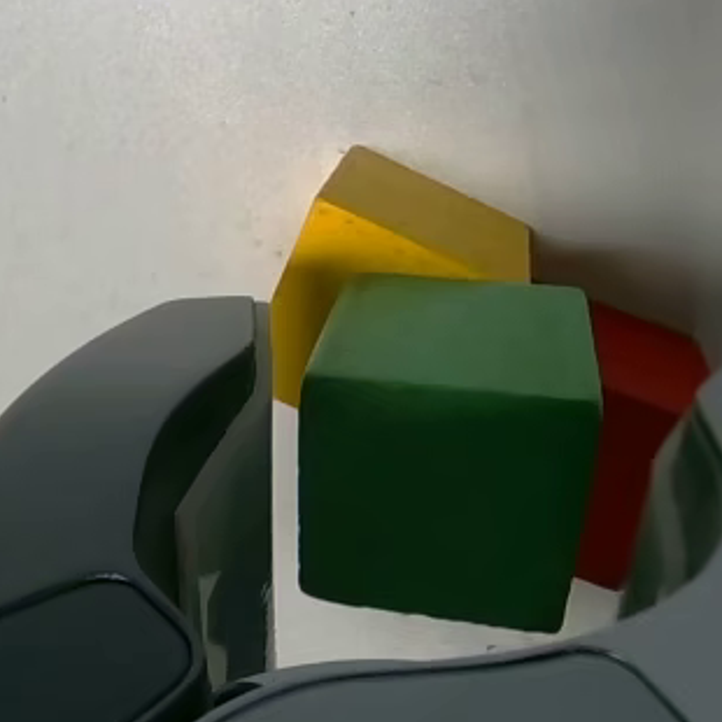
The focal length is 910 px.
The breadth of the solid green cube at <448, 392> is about 3.7cm.
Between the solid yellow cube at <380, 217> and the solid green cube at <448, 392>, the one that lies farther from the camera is the solid yellow cube.
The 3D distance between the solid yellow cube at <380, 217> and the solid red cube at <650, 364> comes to 5.8cm.
